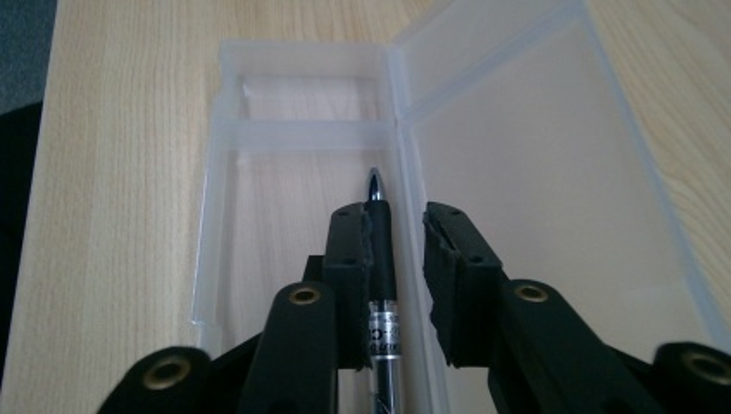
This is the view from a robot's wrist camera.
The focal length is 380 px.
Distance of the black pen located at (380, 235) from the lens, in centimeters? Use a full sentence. Measured from the camera, the black pen located at (380, 235) is 13.2 cm away.
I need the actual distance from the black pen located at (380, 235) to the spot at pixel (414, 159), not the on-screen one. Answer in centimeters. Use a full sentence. Measured point to point, the black pen located at (380, 235) and the spot at pixel (414, 159) are 5.0 cm apart.
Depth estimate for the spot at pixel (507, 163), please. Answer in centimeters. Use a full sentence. The spot at pixel (507, 163) appears at a camera distance of 17.3 cm.
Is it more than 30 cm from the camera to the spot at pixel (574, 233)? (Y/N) N.
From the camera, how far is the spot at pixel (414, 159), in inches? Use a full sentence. From where the picture was taken, the spot at pixel (414, 159) is about 6.6 in away.
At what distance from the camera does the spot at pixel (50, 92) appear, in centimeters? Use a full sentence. The z-distance from the camera to the spot at pixel (50, 92) is 16.0 cm.
